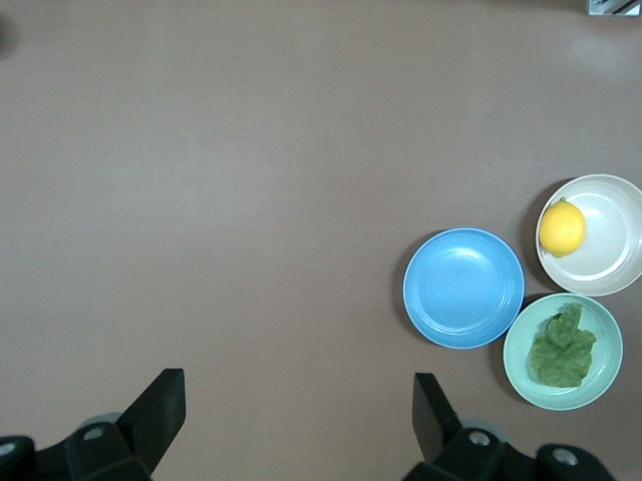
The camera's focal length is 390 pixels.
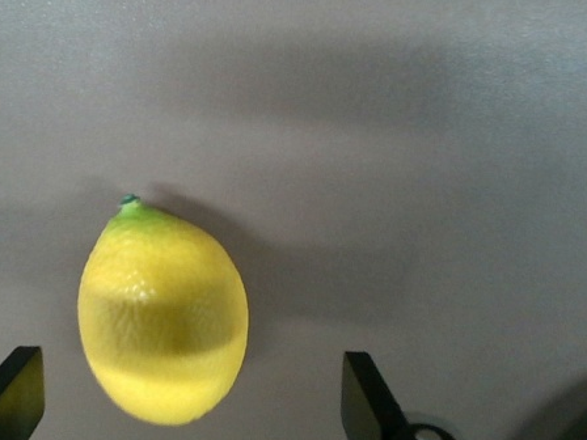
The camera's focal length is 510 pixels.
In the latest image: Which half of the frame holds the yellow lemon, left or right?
Left.
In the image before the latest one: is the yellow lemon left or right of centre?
Right.
